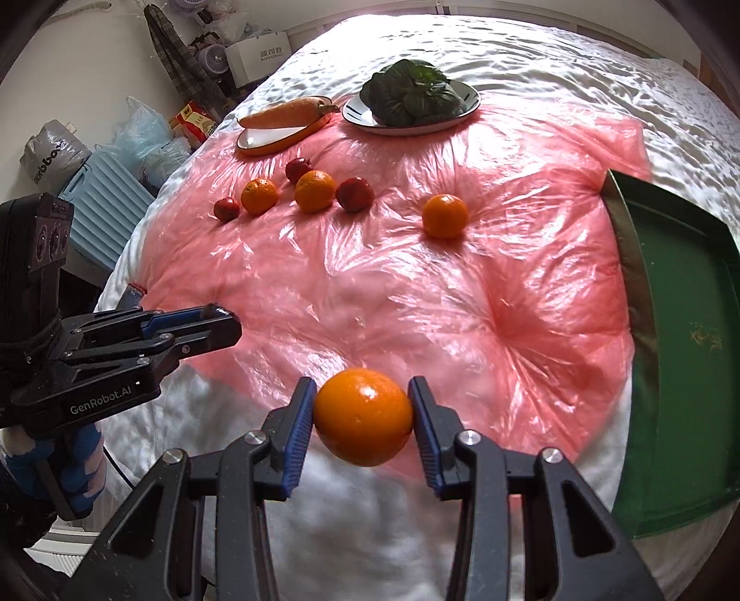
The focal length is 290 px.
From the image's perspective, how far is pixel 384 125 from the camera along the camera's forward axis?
12.31 inches

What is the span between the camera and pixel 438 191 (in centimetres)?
23.4

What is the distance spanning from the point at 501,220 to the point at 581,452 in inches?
6.88

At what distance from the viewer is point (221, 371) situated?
0.639 ft

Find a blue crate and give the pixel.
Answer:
(101, 203)

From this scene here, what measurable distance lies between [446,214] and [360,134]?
19.8 centimetres

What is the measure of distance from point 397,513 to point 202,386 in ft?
0.559

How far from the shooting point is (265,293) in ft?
0.732

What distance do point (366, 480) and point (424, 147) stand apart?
304 mm

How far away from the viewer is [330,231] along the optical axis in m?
0.245

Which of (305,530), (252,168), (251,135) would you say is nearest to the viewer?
(305,530)

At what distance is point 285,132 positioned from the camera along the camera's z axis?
1.251 feet

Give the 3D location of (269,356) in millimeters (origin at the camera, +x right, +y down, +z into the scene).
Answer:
(-64, 33, 190)

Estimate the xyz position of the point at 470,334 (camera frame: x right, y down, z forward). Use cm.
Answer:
(6.6, 1.5, 16.5)

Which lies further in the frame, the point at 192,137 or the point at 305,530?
the point at 192,137

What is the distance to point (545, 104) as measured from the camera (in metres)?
0.252

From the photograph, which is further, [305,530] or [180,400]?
[180,400]

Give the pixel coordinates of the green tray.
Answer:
[684,351]

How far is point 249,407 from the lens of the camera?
17.6 cm
